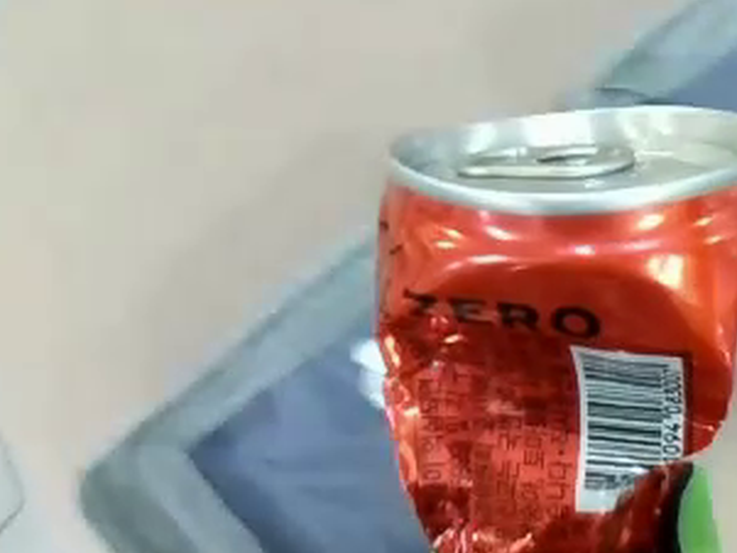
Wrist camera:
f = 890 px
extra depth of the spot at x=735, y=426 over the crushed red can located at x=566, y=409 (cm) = 38
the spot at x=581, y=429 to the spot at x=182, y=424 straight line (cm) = 47
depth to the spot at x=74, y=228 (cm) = 57
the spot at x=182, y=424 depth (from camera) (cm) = 55
